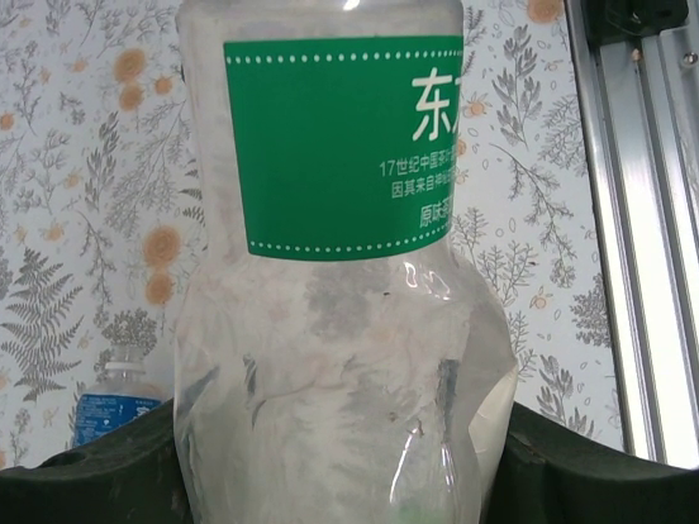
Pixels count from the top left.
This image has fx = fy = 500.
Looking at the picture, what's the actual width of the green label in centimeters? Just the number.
3

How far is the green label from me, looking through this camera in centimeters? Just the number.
6

